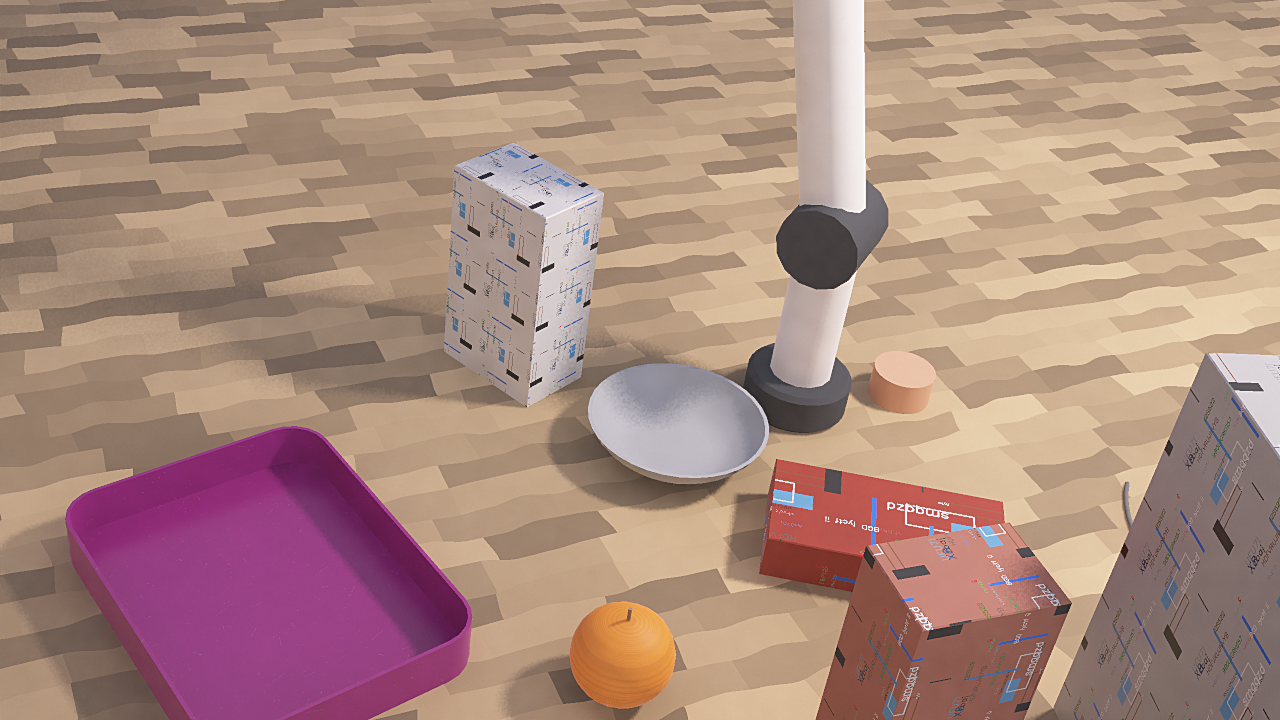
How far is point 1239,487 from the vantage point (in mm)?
776

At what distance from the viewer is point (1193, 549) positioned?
32.23 inches

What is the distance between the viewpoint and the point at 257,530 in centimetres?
102.1

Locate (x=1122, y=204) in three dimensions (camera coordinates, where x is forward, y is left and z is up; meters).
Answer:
(1.582, -0.515, 0.166)

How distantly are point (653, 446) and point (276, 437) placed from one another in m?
0.28

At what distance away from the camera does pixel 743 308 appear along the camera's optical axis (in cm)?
132.7

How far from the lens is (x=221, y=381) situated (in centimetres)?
115.2

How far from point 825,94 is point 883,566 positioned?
37.7 cm

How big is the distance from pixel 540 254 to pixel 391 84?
584mm

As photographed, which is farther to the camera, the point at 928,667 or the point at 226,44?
the point at 226,44

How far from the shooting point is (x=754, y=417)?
115.8 centimetres

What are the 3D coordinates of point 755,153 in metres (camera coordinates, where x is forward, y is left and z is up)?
(1.572, -0.122, 0.219)

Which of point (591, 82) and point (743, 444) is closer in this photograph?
point (743, 444)

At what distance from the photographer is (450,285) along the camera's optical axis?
1.18 meters

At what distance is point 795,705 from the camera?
0.96 meters

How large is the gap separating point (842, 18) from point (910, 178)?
0.57m

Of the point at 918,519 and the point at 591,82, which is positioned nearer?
the point at 918,519
